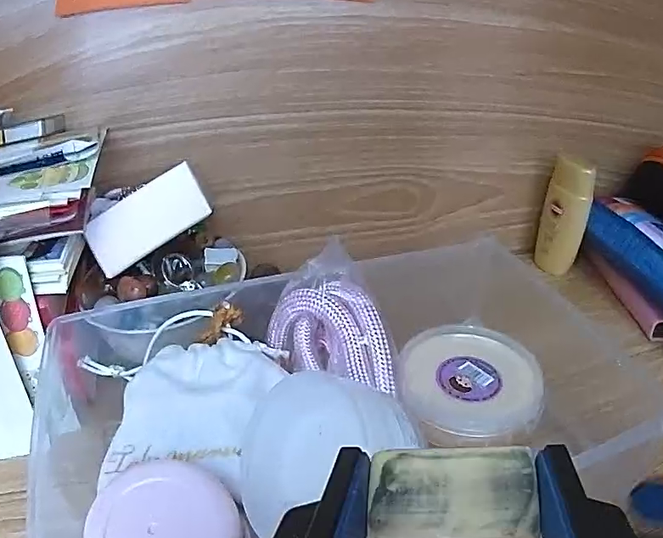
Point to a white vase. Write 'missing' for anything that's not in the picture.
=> missing
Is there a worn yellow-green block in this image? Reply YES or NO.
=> YES.
